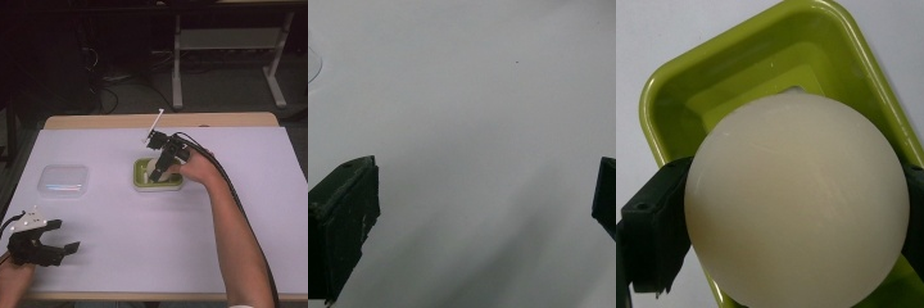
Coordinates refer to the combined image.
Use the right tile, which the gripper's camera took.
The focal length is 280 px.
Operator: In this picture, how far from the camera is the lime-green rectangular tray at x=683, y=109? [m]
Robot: ~0.125 m
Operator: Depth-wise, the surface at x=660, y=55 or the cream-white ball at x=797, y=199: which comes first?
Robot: The cream-white ball at x=797, y=199
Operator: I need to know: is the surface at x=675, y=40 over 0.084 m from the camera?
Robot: Yes
